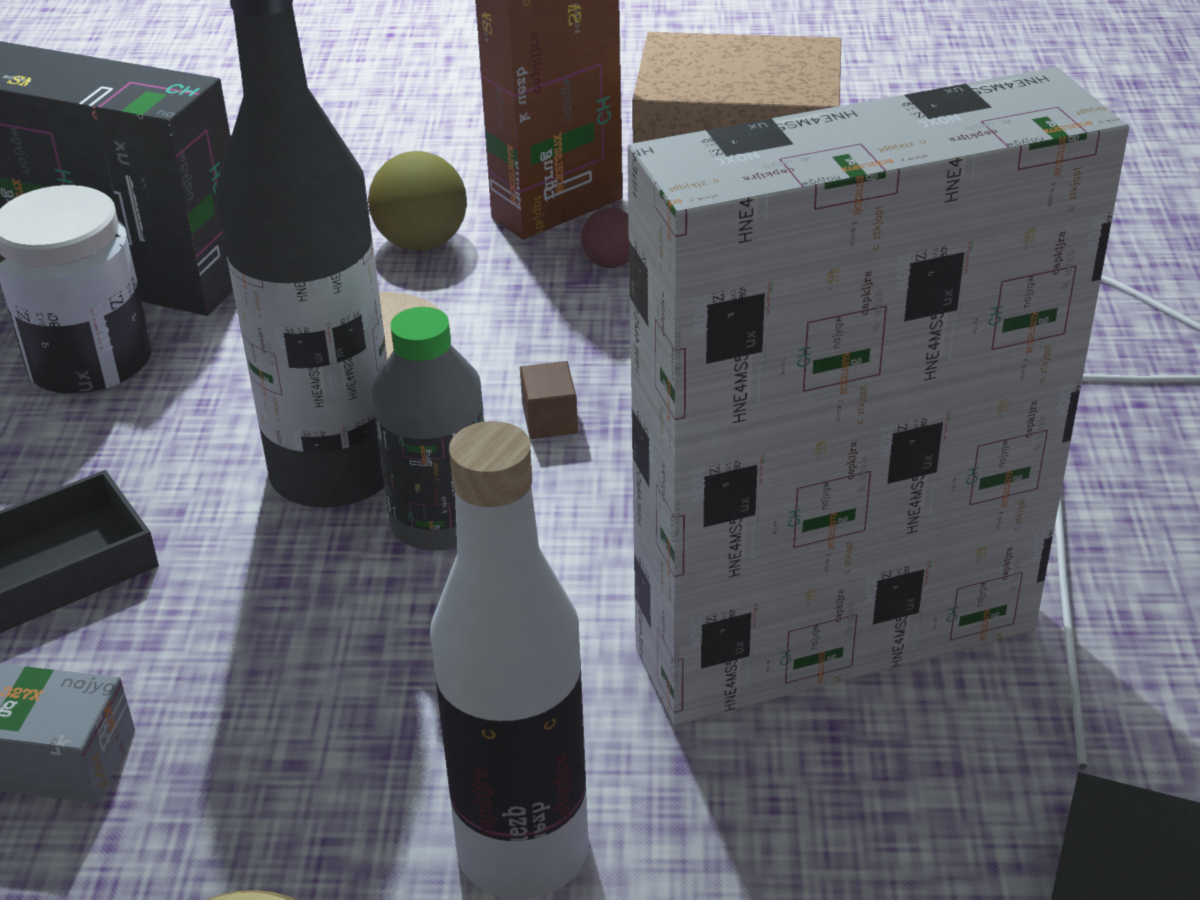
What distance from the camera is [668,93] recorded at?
3.804ft

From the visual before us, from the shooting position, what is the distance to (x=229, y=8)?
1.493 m

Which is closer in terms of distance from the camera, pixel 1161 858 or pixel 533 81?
pixel 1161 858

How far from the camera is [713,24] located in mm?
1445

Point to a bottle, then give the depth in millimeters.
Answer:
(508, 680), 671 millimeters

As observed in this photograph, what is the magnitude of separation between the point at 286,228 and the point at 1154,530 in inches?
19.24

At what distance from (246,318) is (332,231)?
7.6cm

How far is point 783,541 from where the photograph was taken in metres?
0.781

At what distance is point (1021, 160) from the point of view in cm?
69.2

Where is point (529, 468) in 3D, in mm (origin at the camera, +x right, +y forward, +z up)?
(-26, 638, -7)

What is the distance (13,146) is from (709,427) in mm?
586

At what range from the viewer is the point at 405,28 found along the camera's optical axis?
1.453 meters

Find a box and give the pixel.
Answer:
[857,379]

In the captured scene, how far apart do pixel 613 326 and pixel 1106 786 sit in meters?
0.460

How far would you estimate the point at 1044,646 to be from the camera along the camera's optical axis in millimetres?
870

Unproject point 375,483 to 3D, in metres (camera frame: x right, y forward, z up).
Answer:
(-0.127, 0.972, -0.019)

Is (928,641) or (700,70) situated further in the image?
(700,70)

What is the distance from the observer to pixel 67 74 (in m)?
1.083

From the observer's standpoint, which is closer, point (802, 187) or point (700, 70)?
point (802, 187)
